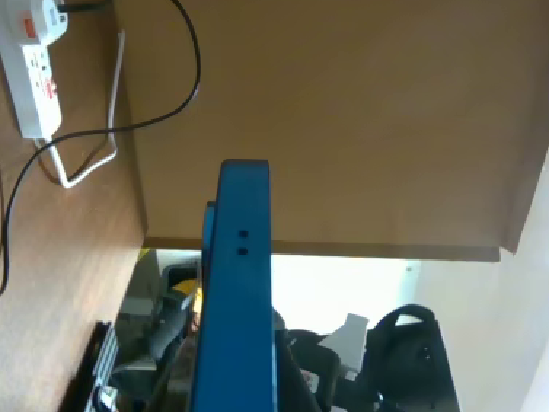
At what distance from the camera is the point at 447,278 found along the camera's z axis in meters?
2.77

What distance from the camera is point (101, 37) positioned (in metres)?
0.74

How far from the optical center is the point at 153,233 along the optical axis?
1049mm

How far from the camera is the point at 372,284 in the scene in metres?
2.80

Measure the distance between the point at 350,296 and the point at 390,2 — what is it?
2.23 m

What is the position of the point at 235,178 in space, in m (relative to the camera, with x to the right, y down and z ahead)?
(-0.010, -0.007, 0.115)

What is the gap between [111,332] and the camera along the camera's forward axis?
0.74 meters

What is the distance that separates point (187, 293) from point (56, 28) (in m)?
2.25

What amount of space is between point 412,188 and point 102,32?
643mm

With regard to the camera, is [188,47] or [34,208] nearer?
[34,208]

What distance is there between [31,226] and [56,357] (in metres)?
0.18

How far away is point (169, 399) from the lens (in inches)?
3.16

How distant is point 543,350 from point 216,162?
2803 millimetres

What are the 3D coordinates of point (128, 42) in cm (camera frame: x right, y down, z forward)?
(-26.9, -30.1, 84.7)

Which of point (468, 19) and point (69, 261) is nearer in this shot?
point (69, 261)

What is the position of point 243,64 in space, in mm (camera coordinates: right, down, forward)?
(-57, -256, 849)

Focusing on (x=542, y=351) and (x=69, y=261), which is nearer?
(x=69, y=261)

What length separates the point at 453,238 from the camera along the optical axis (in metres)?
1.02

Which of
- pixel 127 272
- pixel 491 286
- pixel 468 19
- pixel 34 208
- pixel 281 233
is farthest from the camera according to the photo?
pixel 491 286

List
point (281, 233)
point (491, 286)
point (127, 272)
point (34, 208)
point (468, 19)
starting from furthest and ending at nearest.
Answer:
point (491, 286), point (281, 233), point (127, 272), point (468, 19), point (34, 208)

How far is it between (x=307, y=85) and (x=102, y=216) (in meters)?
0.43

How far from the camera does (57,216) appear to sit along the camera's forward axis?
22.92 inches

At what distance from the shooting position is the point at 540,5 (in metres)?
0.78
